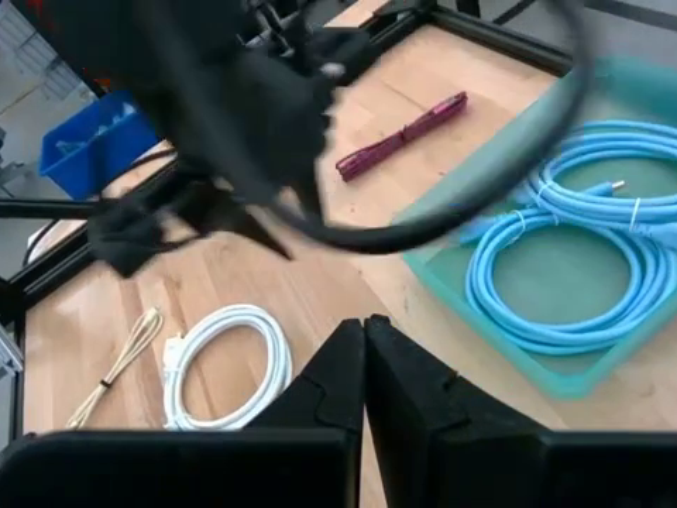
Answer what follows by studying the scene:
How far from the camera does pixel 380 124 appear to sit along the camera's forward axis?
1.895 ft

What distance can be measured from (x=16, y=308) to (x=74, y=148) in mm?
1998

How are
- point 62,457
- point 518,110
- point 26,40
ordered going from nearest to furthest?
1. point 62,457
2. point 518,110
3. point 26,40

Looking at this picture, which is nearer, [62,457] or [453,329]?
[62,457]

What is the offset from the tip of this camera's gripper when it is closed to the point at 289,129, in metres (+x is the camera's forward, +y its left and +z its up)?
(0.081, 0.025, 0.071)

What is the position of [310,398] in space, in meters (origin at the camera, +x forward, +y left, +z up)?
(0.066, 0.004, -0.021)

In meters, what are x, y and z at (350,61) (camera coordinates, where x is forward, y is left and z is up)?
(0.247, -0.006, 0.103)

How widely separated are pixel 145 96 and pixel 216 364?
0.314m

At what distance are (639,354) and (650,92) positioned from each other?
0.251 metres

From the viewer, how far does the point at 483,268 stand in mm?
383

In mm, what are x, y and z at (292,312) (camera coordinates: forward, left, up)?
(458, 47, -59)

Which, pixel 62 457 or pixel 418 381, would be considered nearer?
pixel 62 457

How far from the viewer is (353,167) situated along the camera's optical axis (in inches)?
20.79

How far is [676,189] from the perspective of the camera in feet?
1.249

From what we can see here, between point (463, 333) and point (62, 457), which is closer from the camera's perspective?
point (62, 457)

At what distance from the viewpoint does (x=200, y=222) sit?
24.0 centimetres

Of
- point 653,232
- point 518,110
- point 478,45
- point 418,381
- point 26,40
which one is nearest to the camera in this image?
point 418,381

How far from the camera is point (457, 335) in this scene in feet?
1.245

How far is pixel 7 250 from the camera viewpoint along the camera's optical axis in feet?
8.414

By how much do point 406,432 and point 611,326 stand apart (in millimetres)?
321

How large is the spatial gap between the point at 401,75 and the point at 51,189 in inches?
108.30

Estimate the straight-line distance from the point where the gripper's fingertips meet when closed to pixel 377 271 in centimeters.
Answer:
33.9

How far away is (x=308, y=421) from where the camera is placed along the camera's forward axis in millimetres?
60

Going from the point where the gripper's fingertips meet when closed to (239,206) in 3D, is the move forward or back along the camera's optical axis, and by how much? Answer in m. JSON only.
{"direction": "forward", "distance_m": 0.143}

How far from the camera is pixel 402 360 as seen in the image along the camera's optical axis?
81 mm

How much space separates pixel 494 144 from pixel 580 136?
0.080 metres

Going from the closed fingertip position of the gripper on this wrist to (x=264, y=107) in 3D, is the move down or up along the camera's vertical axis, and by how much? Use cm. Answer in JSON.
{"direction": "up", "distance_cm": 7.8}
